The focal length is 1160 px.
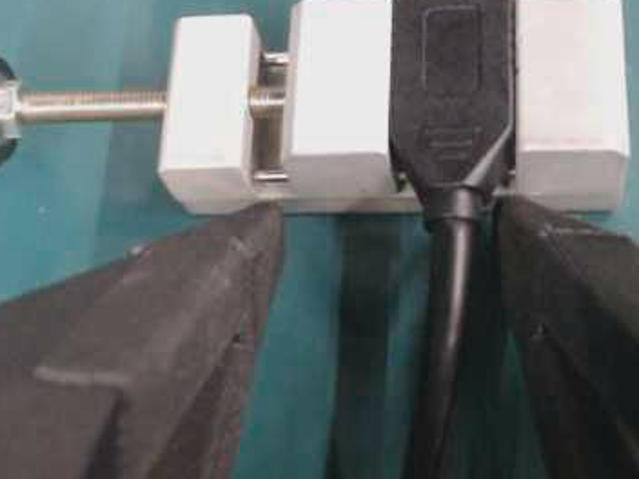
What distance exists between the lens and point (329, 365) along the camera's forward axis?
16.8cm

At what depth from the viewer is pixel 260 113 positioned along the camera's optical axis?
0.165 metres

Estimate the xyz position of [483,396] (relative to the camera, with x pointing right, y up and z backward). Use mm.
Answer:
(23, -22, -162)

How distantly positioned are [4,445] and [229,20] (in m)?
0.104

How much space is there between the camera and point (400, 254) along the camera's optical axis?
17.2 centimetres

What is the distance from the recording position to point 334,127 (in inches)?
6.10

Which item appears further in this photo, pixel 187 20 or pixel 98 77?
pixel 98 77

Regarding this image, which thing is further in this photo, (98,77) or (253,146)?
(98,77)

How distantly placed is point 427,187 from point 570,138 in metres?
0.020

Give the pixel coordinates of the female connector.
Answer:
(451, 91)

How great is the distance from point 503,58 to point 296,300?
0.047m

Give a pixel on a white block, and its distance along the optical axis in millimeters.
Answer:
(340,100), 156 millimeters

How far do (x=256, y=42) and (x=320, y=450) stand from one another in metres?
0.060

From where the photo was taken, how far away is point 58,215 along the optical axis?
0.182 m

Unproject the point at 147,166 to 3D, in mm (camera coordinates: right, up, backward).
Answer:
(-27, 12, -183)

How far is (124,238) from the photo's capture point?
0.179 metres

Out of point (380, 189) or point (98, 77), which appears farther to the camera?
point (98, 77)

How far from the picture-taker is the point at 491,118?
0.151 meters

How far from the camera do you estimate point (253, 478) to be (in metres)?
0.164
